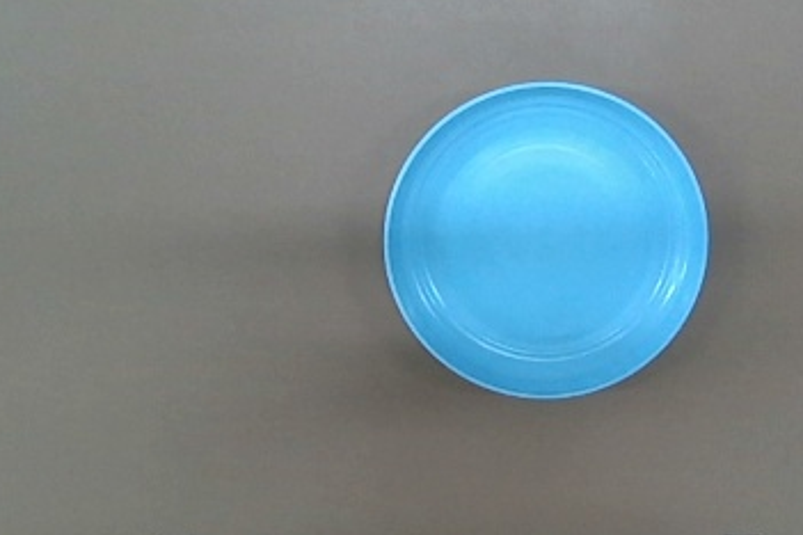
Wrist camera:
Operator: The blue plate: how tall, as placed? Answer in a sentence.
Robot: It stands 2.0 cm high.
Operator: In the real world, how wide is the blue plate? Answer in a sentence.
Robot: It's about 19.7 cm across.
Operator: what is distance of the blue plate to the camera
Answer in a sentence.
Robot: It's about 55.9 cm away.
